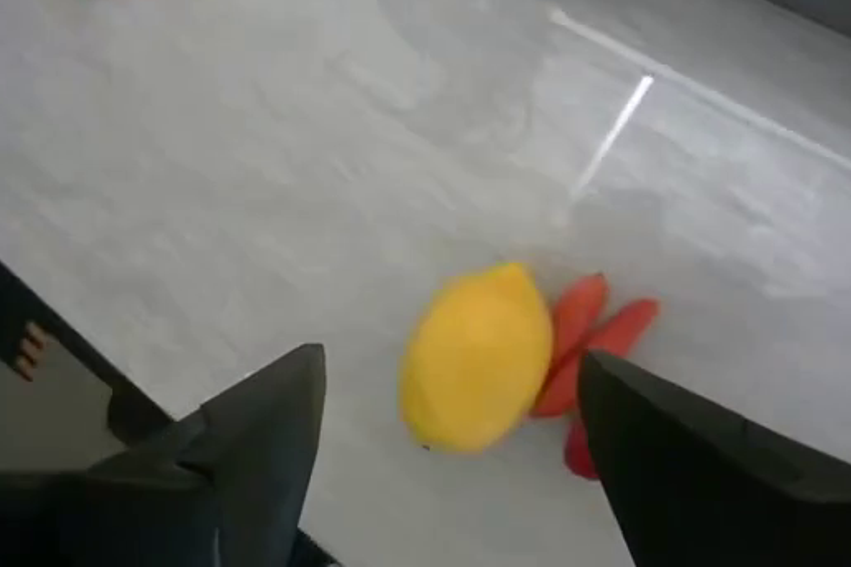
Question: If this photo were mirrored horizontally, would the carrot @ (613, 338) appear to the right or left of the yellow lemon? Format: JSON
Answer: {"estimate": "left"}

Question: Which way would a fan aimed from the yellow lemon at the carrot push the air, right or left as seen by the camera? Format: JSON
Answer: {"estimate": "right"}

